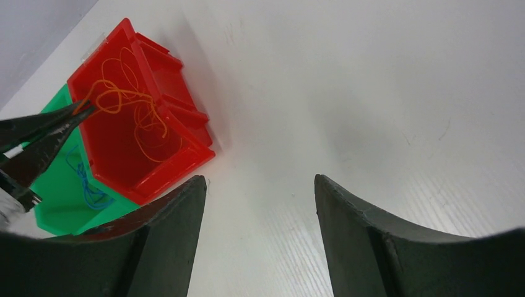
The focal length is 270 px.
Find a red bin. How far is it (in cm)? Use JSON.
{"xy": [143, 154], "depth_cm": 35.9}
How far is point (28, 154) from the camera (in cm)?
18.5
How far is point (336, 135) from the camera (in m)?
0.258
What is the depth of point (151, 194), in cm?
31.5
